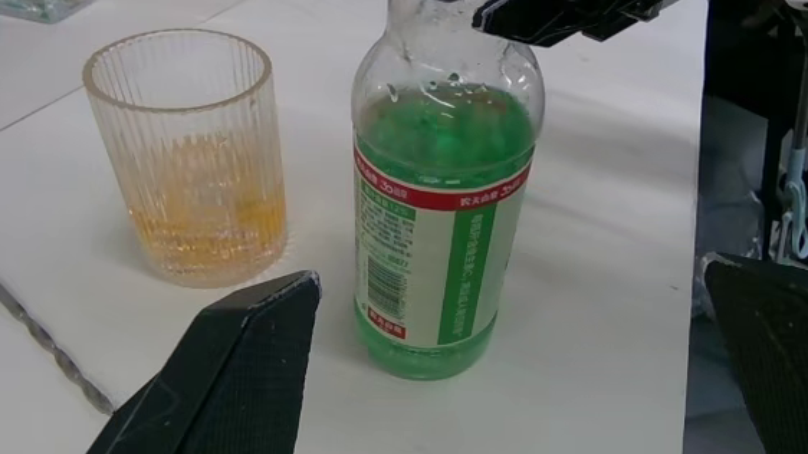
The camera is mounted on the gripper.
Is the little liquid's width bigger than 10 centimetres?
No.
